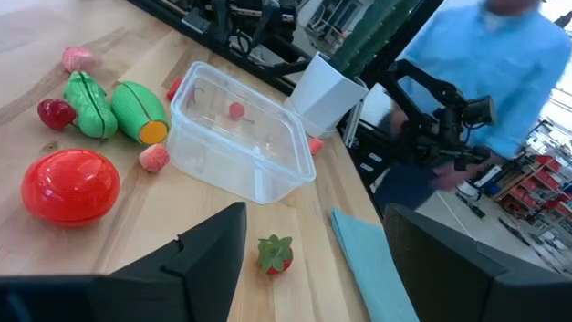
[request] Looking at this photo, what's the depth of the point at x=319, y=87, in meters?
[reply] I'd estimate 0.617 m.
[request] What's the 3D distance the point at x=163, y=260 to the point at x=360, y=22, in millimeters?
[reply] My estimate is 643 mm.
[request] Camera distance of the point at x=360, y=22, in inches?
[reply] The point at x=360, y=22 sits about 23.7 in away.
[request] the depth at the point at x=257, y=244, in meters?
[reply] About 0.309 m from the camera.
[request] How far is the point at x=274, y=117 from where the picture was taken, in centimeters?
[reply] Looks like 45.5 cm.
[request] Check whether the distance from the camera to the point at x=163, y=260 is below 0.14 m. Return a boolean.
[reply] True
